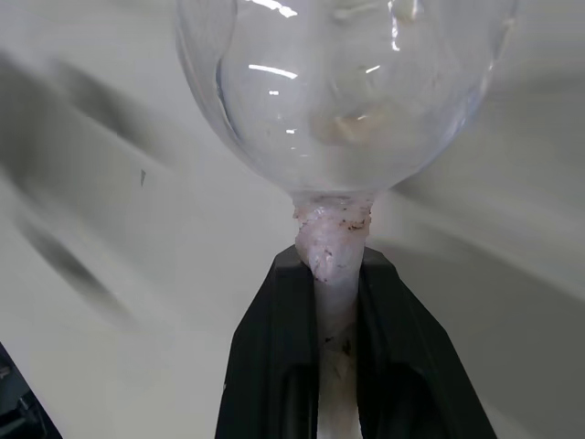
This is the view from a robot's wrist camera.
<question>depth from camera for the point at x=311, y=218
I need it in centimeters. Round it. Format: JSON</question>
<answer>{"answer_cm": 8}</answer>
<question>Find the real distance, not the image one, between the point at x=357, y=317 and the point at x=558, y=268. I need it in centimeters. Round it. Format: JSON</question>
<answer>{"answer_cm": 6}</answer>
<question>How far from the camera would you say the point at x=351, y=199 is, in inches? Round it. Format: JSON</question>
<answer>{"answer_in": 3}</answer>
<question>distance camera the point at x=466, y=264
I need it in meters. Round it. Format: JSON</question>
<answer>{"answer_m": 0.10}</answer>
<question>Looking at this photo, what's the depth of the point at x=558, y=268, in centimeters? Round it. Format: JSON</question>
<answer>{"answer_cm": 10}</answer>
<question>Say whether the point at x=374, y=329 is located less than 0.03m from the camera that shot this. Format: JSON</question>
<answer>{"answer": false}</answer>
